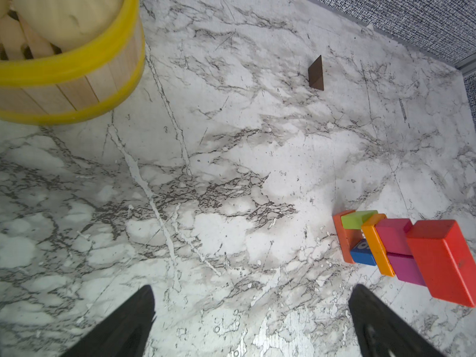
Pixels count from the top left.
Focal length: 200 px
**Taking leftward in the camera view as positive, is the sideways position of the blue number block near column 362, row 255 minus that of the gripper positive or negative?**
negative

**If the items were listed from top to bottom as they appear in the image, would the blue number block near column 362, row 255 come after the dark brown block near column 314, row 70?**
yes

